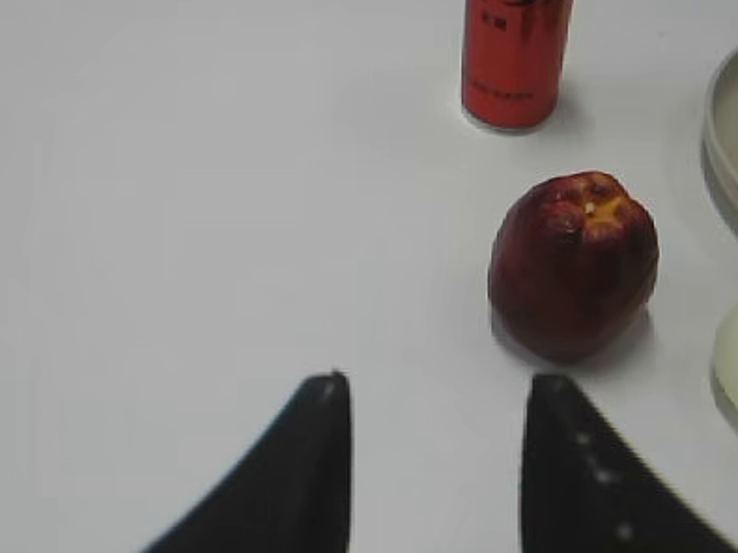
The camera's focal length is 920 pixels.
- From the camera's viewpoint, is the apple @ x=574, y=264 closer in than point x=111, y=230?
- Yes.
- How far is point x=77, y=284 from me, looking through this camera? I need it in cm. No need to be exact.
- 42 centimetres.
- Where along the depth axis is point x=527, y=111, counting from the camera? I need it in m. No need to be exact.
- 0.46 metres.
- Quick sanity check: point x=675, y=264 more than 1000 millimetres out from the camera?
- No.
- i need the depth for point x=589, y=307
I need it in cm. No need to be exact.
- 34 centimetres.
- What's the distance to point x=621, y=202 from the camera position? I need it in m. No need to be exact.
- 0.34 metres.
